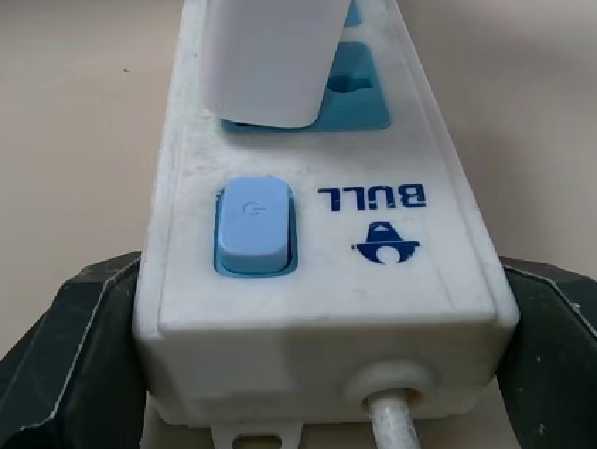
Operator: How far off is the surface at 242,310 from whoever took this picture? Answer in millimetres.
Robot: 75 mm
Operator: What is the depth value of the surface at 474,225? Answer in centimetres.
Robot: 8.6 cm
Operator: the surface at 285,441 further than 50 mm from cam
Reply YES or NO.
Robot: YES
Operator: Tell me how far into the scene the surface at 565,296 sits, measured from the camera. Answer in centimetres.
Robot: 7.3 cm
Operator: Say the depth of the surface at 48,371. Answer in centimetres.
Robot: 6.1 cm
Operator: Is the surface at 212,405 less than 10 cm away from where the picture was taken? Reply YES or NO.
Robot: YES
